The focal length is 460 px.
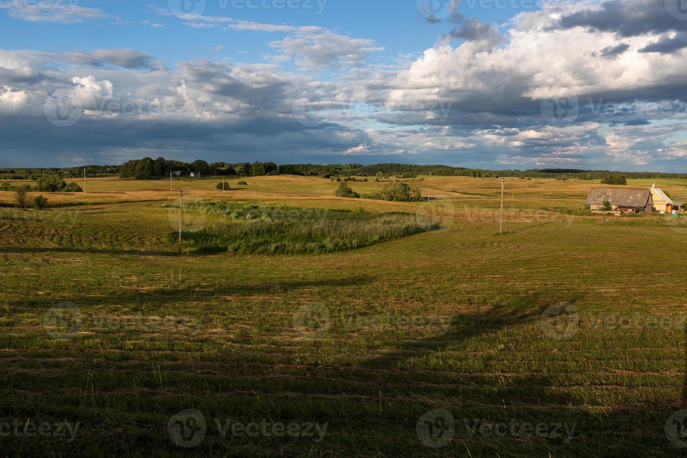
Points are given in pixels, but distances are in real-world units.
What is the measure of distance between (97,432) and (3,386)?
211cm

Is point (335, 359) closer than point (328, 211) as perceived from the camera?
Yes

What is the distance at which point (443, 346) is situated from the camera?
862 centimetres

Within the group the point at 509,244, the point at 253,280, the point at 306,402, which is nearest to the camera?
the point at 306,402

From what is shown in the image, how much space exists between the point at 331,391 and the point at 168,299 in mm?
7681

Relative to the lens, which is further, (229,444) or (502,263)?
(502,263)

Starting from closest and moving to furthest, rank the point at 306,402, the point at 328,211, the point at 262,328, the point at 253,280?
the point at 306,402 < the point at 262,328 < the point at 253,280 < the point at 328,211

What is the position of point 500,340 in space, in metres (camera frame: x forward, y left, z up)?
(9.05, -3.07, -2.18)

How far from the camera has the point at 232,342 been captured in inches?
329

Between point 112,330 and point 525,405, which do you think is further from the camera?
point 112,330

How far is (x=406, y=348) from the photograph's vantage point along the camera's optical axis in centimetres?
837

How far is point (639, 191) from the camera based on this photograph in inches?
2844

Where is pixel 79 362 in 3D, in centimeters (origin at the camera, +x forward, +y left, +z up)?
(669, 382, -193)

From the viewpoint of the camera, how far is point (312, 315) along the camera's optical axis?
11.1 meters

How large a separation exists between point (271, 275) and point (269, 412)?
13.4 metres

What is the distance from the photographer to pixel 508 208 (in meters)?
79.2

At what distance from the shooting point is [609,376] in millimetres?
6719

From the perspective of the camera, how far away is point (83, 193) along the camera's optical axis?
70.0m

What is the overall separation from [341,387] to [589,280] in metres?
14.6

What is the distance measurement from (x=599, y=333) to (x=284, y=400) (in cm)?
741

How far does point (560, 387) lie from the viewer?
625 centimetres

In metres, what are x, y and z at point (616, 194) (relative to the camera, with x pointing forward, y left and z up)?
(73.88, -43.57, 5.48)

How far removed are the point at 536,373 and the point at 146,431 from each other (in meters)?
5.35
